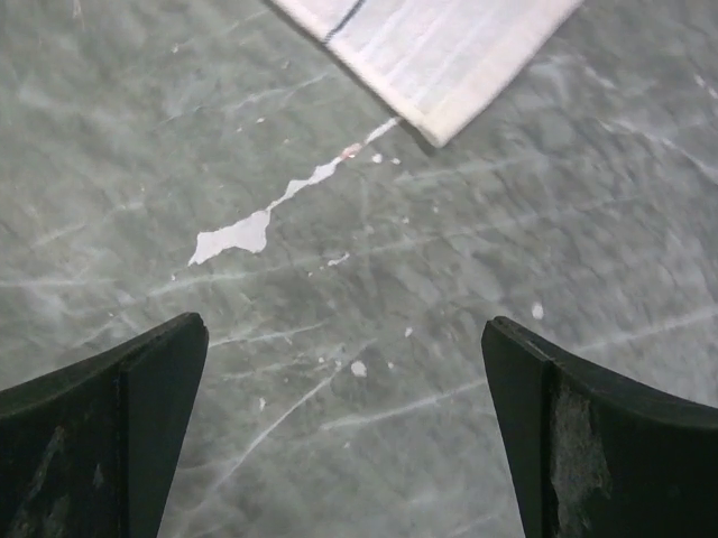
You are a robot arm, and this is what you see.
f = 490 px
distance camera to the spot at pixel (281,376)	21.9 cm
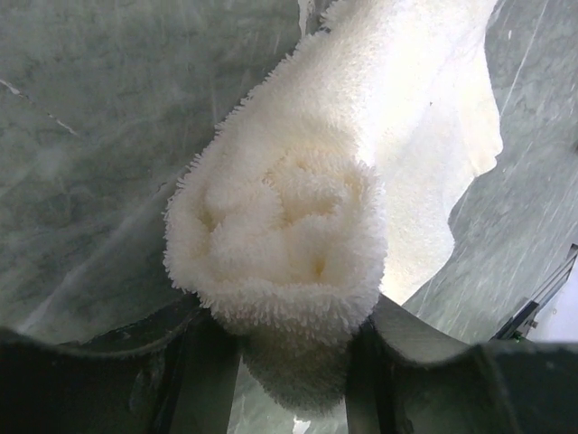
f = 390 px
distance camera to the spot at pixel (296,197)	11.1 cm
